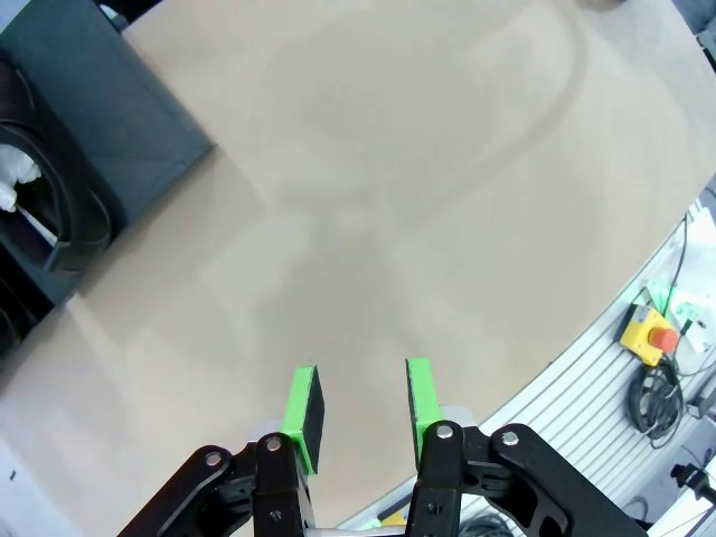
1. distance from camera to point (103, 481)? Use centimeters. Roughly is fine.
38 centimeters or so.
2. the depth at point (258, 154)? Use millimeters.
The depth is 374 millimeters.
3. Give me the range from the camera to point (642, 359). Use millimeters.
Close to 545 millimeters.
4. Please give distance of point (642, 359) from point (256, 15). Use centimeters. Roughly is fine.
Around 73 centimeters, point to point.
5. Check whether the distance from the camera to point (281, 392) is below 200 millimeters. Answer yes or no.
no
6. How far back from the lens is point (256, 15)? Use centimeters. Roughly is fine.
That's 36 centimeters.
